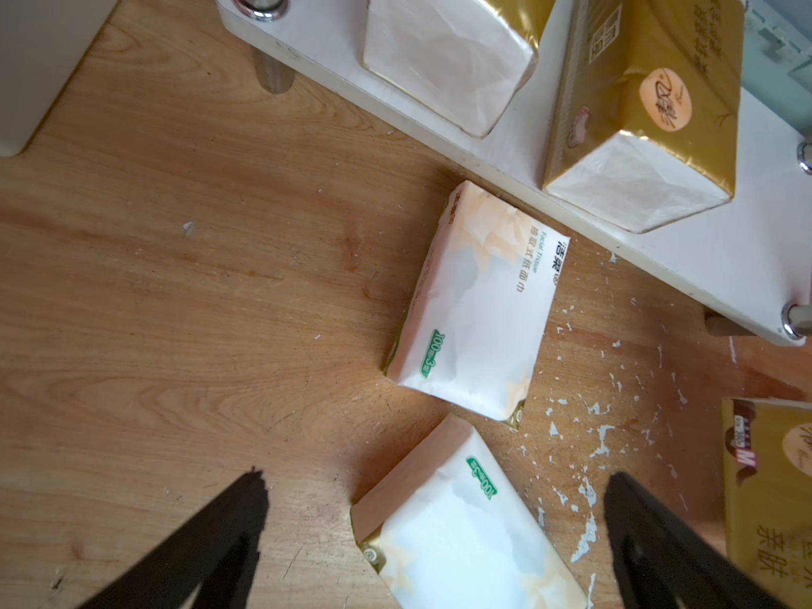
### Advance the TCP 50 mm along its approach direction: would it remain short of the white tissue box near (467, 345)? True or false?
True.

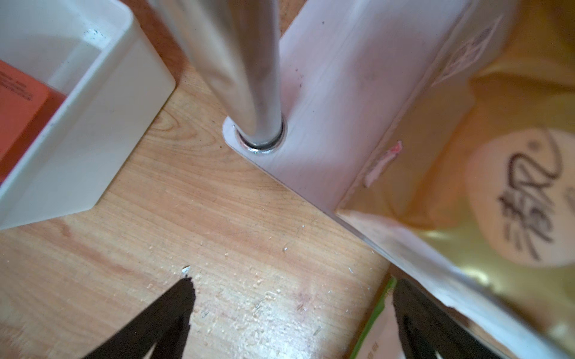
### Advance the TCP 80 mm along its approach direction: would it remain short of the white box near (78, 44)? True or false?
True.

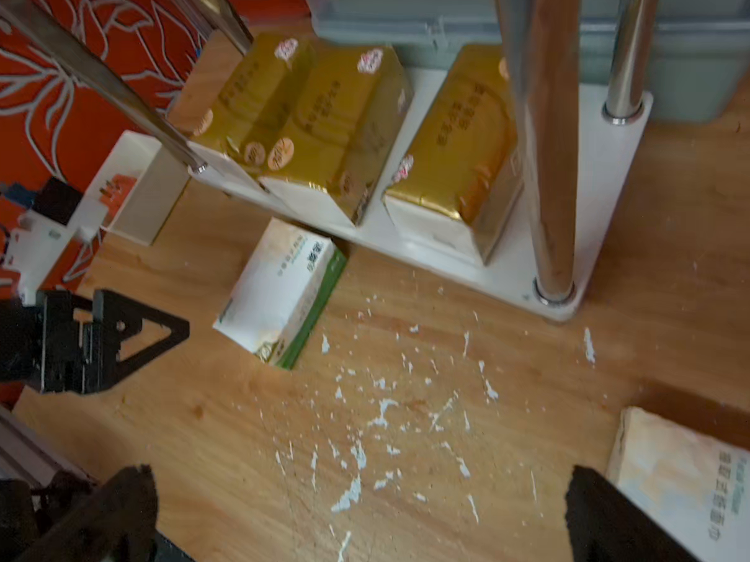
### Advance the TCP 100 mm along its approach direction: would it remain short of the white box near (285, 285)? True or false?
True.

